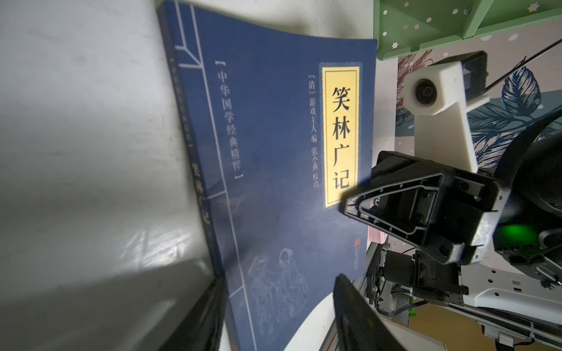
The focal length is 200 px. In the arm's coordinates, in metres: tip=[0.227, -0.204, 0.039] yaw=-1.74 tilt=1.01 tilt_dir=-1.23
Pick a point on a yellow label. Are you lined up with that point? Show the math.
Yellow label: at (340, 78)
Where the gripper would land if lowered vertically: (246, 271)
Gap right in the picture ≈ 0.061 m
Gap up in the picture ≈ 0.108 m
Picture right, in the arm's axes = (cos(yaw), sin(yaw)) = (cos(-1.74), sin(-1.74)) = (-0.168, -0.986)
Picture up, in the arm's axes = (-sin(yaw), cos(yaw)) = (0.986, -0.168)
Move = gap right × picture right + gap up × picture up = 0.061 × (-0.168, -0.986) + 0.108 × (0.986, -0.168) = (0.096, -0.078) m
Goal = tip + move = (0.227, -0.204) + (0.096, -0.078) = (0.323, -0.282) m
Distance to move = √(0.096² + (-0.078)²) = 0.124 m
Lined up (within 0.02 m)? 0.124 ≥ 0.02, so no
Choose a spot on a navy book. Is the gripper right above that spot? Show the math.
Navy book: at (276, 93)
Where the gripper would land if lowered vertically: (246, 271)
Gap right in the picture ≈ 0.013 m
Gap up in the picture ≈ 0.089 m
Picture right, in the arm's axes = (cos(yaw), sin(yaw)) = (cos(-1.74), sin(-1.74)) = (-0.168, -0.986)
Picture up, in the arm's axes = (-sin(yaw), cos(yaw)) = (0.986, -0.168)
Move = gap right × picture right + gap up × picture up = 0.013 × (-0.168, -0.986) + 0.089 × (0.986, -0.168) = (0.086, -0.028) m
Goal = tip + move = (0.227, -0.204) + (0.086, -0.028) = (0.313, -0.232) m
Distance to move = √(0.086² + (-0.028)²) = 0.090 m
Lined up (within 0.02 m)? 0.090 ≥ 0.02, so no
